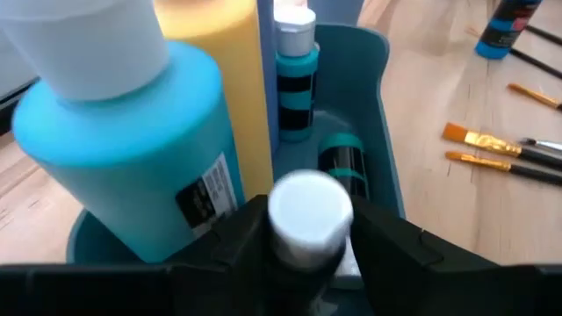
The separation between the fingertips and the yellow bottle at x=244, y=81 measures 5.7 cm.
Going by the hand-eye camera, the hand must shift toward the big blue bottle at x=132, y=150 up.
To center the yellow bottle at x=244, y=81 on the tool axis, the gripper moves 2.6 cm left and 4.6 cm up.
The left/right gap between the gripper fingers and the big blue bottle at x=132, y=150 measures 4.1 cm left.
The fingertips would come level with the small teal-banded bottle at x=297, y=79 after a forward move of 10.6 cm.
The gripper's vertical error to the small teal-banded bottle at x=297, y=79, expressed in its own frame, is 4.1 cm up.
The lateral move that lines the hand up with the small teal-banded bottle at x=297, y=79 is 0.1 cm left.
